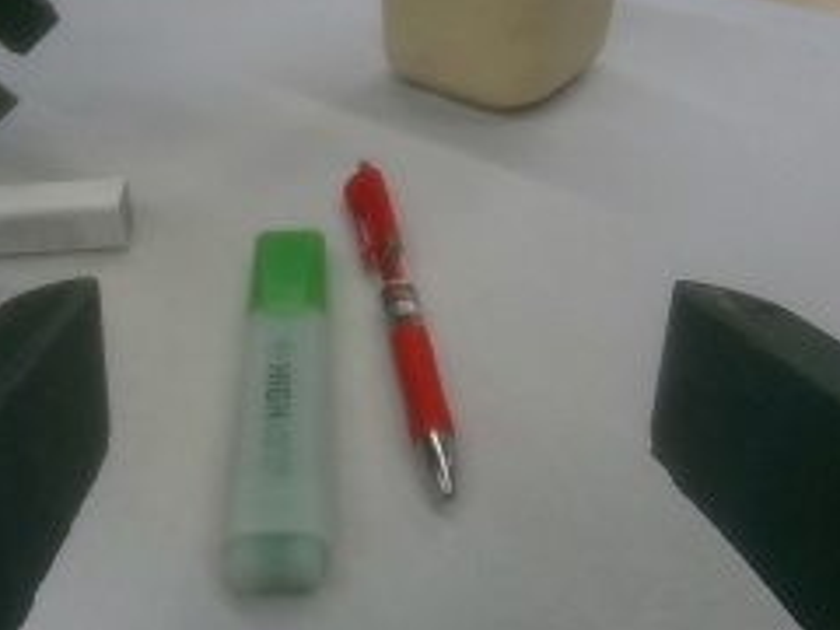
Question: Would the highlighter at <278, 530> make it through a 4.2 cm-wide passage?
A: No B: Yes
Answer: B

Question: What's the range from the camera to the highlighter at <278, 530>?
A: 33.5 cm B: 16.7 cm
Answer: B

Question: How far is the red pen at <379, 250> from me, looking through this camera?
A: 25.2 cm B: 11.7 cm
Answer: A

